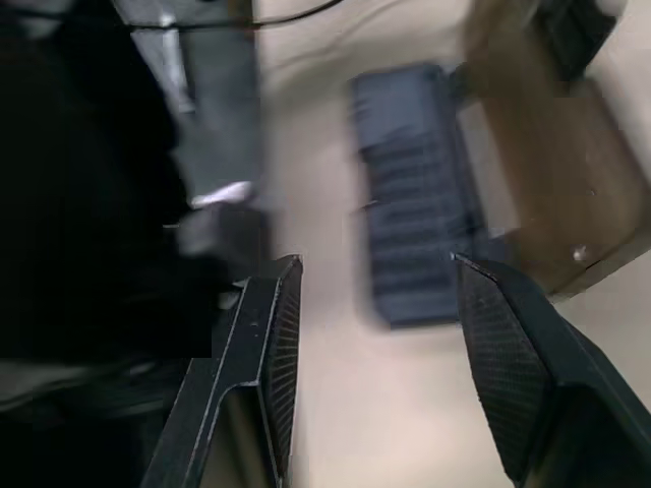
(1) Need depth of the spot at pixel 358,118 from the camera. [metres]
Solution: About 0.298 metres
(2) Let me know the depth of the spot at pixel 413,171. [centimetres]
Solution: About 26.4 centimetres
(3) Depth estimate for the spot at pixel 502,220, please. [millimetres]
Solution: About 234 millimetres
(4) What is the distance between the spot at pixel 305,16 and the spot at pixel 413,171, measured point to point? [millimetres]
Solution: About 229 millimetres
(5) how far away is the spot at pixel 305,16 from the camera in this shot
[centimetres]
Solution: About 39.1 centimetres
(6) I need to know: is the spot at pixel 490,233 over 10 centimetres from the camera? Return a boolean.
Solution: True
